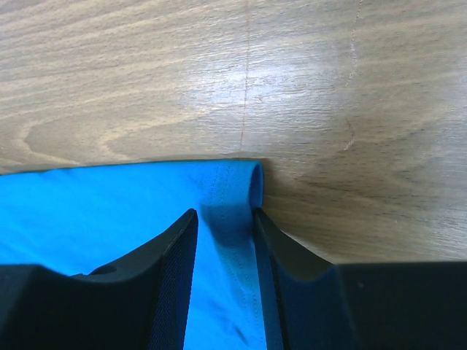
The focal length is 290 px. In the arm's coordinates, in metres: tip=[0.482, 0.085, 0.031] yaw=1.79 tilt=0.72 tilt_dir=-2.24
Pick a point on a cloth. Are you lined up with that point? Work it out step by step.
Cloth: at (70, 220)
Where the gripper would land if it went straight down: (226, 212)
Offset right in the picture ≈ -0.155 m
Offset up in the picture ≈ -0.044 m
Picture right, in the arm's axes = (cos(yaw), sin(yaw)) = (cos(1.79), sin(1.79)) = (-0.217, 0.976)
Picture up, in the arm's axes = (-sin(yaw), cos(yaw)) = (-0.976, -0.217)
Move = offset right × picture right + offset up × picture up = -0.155 × (-0.217, 0.976) + (-0.044) × (-0.976, -0.217) = (0.077, -0.142) m
Target = tip + move = (0.482, 0.085) + (0.077, -0.142) = (0.559, -0.057) m
Length of the move = √(0.077² + (-0.142)²) = 0.162 m
Lined up (within 0.02 m)? 0.162 ≥ 0.02, so no
